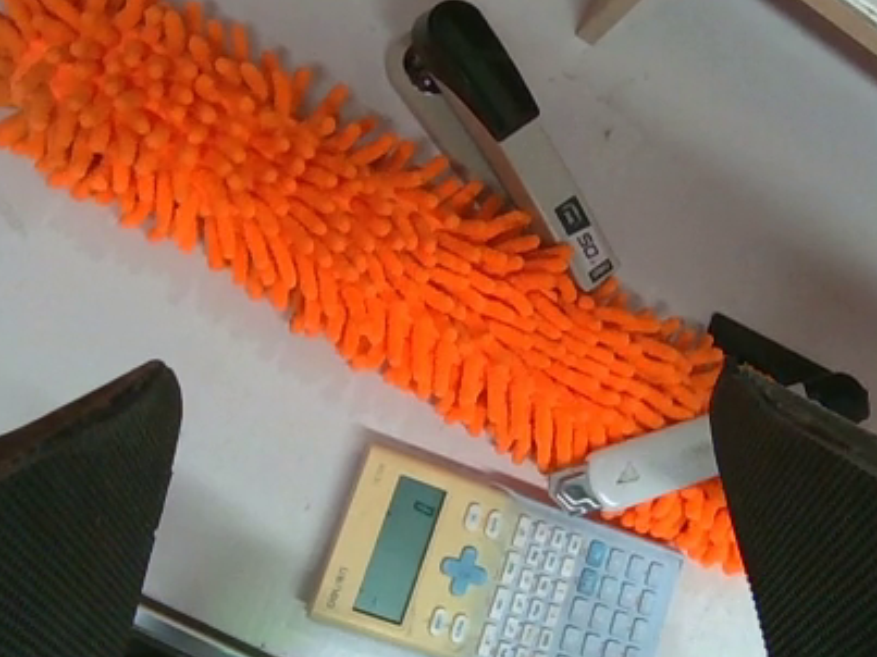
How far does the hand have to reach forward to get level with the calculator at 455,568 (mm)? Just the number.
59
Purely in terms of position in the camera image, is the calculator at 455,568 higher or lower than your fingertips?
lower
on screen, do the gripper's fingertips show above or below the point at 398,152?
below
